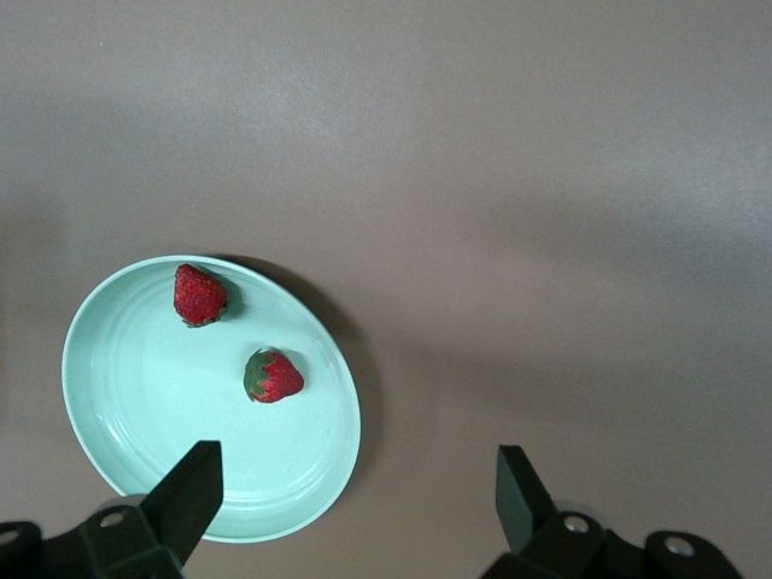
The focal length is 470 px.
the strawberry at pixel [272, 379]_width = 3.2 centimetres.
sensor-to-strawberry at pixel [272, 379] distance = 27.5 centimetres.
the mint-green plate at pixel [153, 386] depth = 32.1 centimetres.
